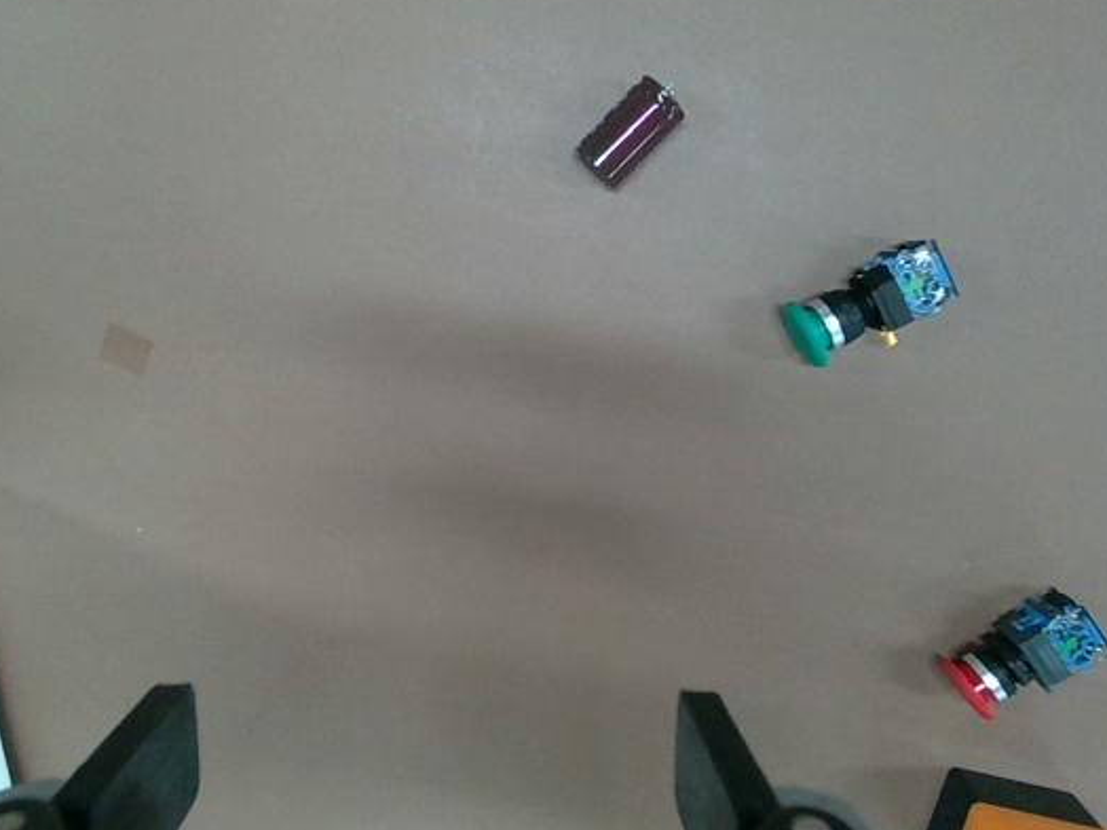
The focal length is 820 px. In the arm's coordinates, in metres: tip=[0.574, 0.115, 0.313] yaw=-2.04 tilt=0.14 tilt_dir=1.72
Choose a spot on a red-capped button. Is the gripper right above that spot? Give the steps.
Red-capped button: at (1025, 653)
Spot straight below the gripper: (536, 406)
Gap right in the image ≈ 0.272 m
Gap up in the image ≈ -0.131 m
Image right, in the arm's axes = (cos(yaw), sin(yaw)) = (cos(-2.04), sin(-2.04)) = (-0.452, -0.892)
Image up, in the arm's axes = (-sin(yaw), cos(yaw)) = (0.892, -0.452)
Move = gap right × image right + gap up × image up = 0.272 × (-0.452, -0.892) + (-0.131) × (0.892, -0.452) = (-0.240, -0.183) m
Goal = tip + move = (0.574, 0.115) + (-0.240, -0.183) = (0.334, -0.068) m
Length of the move = √((-0.240)² + (-0.183)²) = 0.302 m
Lined up (within 0.02 m)? 0.302 ≥ 0.02, so no
